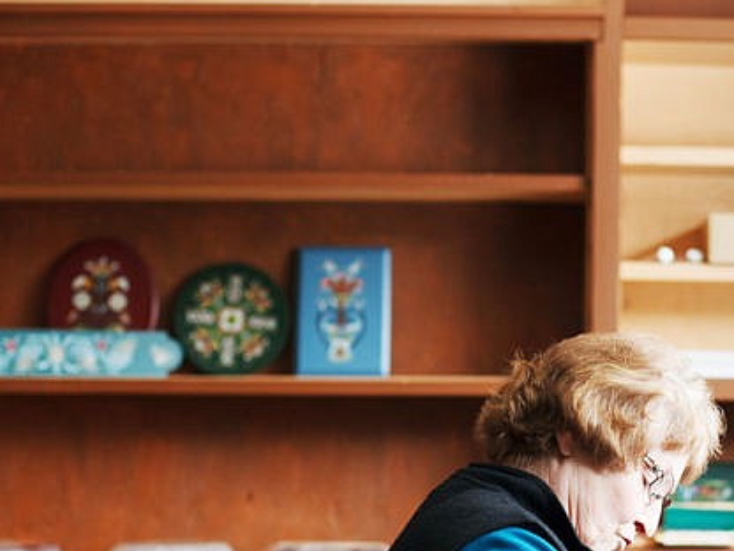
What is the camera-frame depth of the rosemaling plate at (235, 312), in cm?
351.2
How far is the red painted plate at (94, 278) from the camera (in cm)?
351.0
